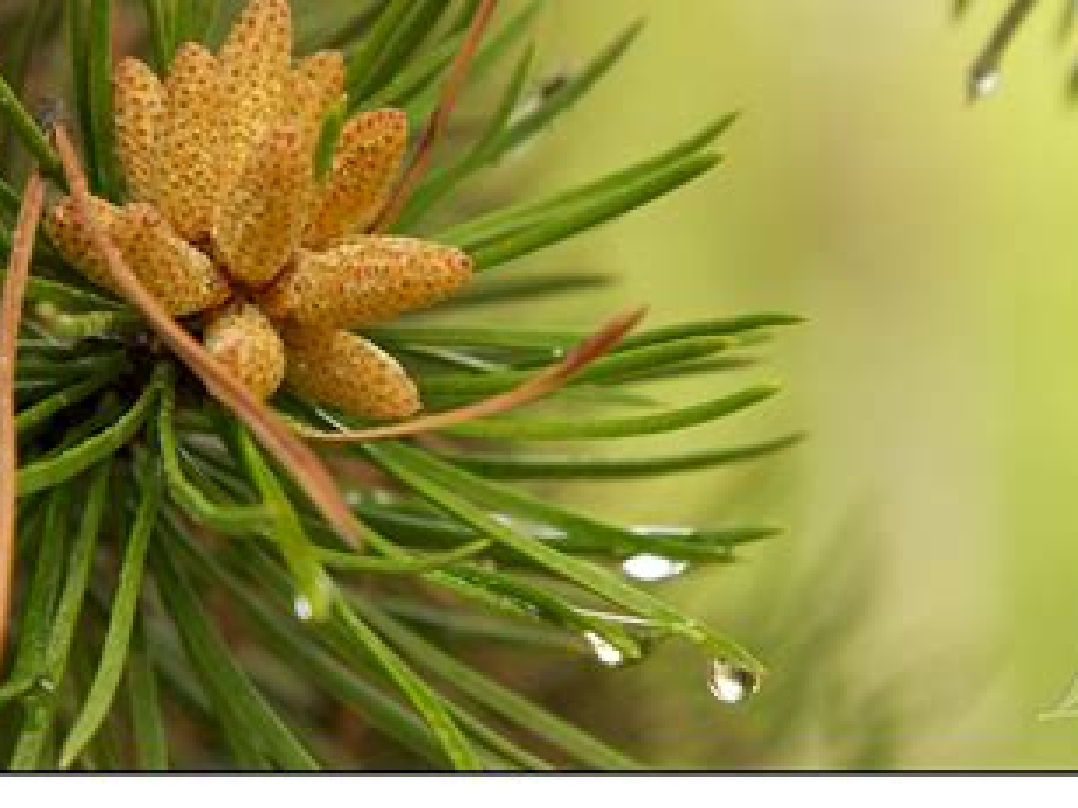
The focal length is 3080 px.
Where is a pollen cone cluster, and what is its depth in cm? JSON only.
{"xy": [267, 218], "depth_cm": 23.8}
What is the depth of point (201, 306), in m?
0.242
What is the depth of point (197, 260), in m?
0.241
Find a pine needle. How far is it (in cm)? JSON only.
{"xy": [5, 449], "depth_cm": 22.8}
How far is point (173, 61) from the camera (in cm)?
24.8
